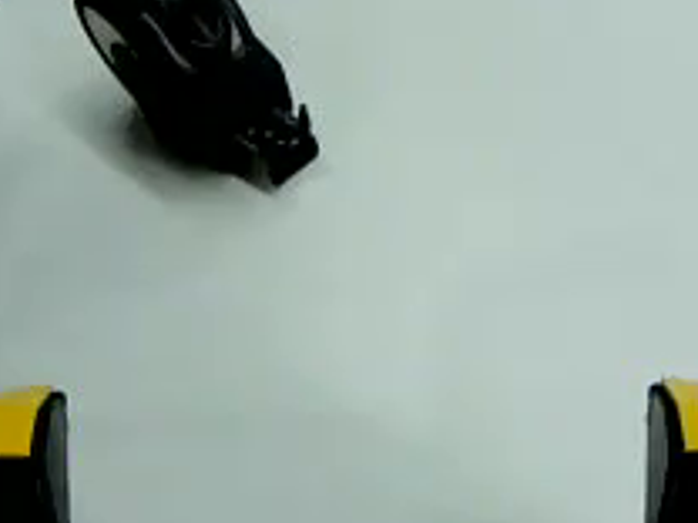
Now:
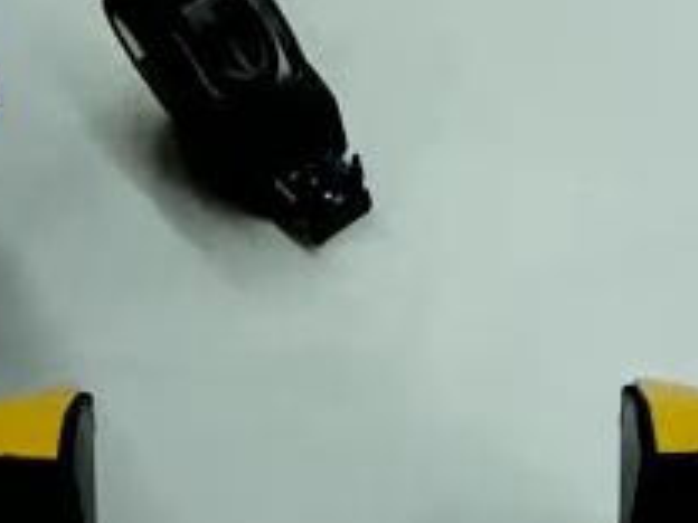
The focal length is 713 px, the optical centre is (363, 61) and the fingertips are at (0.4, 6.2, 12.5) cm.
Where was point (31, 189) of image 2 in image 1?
[7, 171]
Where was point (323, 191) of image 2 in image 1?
[277, 139]
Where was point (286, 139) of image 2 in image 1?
[241, 107]
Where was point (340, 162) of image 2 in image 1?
[289, 116]
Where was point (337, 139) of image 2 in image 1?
[284, 99]
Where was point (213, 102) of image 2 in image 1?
[181, 70]
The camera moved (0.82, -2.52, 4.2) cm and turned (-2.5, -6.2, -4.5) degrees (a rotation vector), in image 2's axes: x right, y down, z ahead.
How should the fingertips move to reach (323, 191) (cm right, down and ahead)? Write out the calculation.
Match in image 1: (277, 139)
Lens distortion: small
Without the rotation = (277, 139) rotated by (2.5, 6.2, 4.5) degrees = (350, 103)
Parallax in y = 103 - 191 = -88 px
Pixels from centre = 103 - 61 = 42 px
Depth = (focal length * move down - pixels from centre * move ahead) / parallax = (713 * (-2.52) - 42 * 4.2) / (-88) = (-1796.76 - 176.4) / (-88) = -1973.16 / (-88) = 22.4 cm
Right of the camera = (x - centre x) * depth / focal length = (323 - 363) * 22.4 / 713 = -1.3 cm
Down from the camera = (y - centre y) * depth / focal length = (191 - 61) * 22.4 / 713 = 4.1 cm
Offset = (right, down, depth) - fingertips = (-1.3, 4.1, 22.4) - (0.4, 6.2, 12.5) = (-1.7, -2.1, 9.9) cm
Would the fingertips close on that exact spot? no
